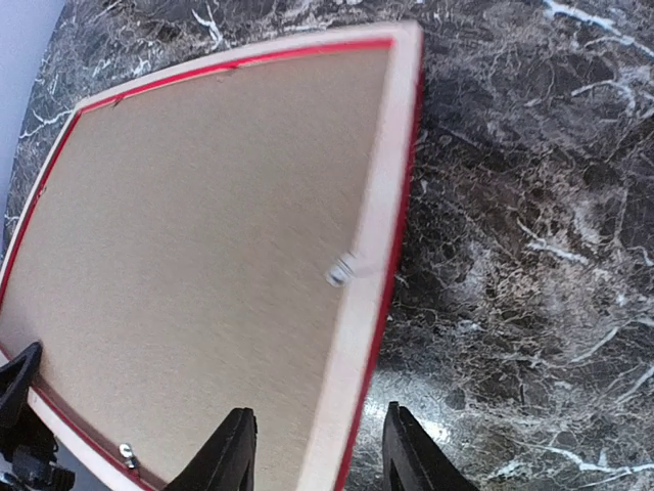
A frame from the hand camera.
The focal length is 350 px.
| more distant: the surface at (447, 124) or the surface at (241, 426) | the surface at (447, 124) |
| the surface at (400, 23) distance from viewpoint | 23.6 cm |
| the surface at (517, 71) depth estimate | 20.5 cm |
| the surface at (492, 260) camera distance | 21.6 cm |
